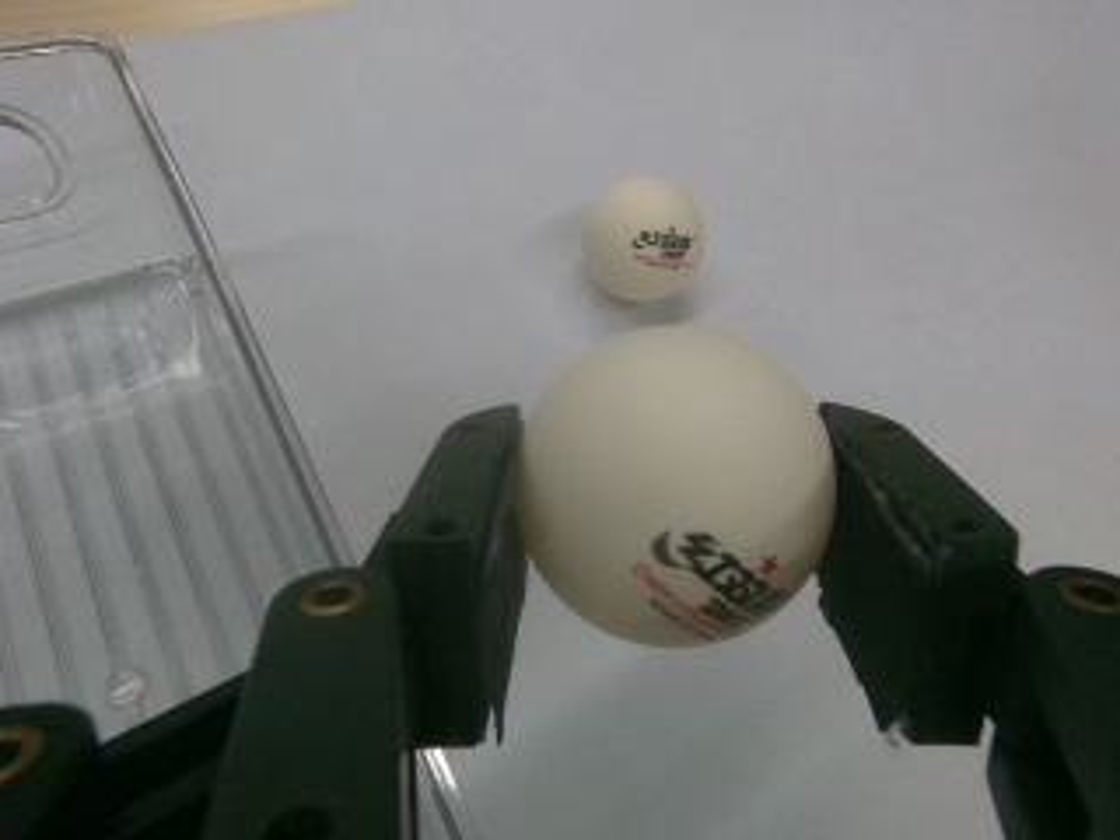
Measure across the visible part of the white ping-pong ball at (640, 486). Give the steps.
Actual size ~ 3.2 cm
Edges: (523, 486), (834, 486)
Size in pixels = 834 - 523 = 311 px
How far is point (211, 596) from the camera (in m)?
0.18
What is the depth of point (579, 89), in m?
0.31
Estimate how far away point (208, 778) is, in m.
0.06
